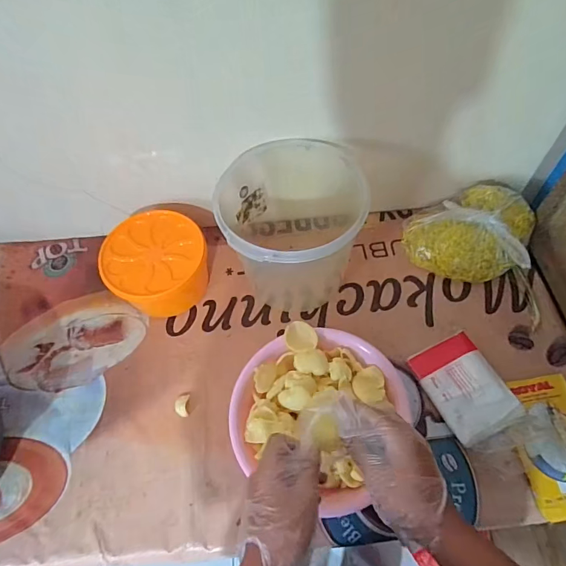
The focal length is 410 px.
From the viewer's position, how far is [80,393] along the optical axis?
0.76 m

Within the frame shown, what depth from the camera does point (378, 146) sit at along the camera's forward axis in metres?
0.86

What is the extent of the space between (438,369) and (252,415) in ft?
1.10

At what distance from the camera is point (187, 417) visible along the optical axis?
0.72 m

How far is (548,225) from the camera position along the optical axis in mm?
783

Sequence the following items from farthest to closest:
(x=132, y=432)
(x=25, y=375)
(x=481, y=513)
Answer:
(x=25, y=375), (x=132, y=432), (x=481, y=513)

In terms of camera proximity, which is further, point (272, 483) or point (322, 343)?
point (322, 343)

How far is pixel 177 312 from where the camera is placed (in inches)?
33.40

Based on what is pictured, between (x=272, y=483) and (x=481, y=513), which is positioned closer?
(x=272, y=483)

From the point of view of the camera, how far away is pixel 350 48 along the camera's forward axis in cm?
75.9

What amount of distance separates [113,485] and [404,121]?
85.0cm

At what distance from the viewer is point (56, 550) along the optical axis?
0.64 metres

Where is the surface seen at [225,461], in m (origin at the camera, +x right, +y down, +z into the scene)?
(-0.097, 0.301, 0.690)

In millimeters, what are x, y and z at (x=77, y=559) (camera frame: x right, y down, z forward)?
(-317, 424, 630)

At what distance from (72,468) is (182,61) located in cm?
69.8

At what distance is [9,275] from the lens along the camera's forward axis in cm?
90.3

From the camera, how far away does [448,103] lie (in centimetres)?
76.9

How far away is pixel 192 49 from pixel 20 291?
0.62 meters

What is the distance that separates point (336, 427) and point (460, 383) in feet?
1.04

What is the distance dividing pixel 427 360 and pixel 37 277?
831 mm

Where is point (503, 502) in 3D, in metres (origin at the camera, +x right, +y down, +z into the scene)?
(0.341, 0.339, 0.634)

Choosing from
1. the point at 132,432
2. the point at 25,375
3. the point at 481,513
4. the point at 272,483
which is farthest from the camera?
the point at 25,375
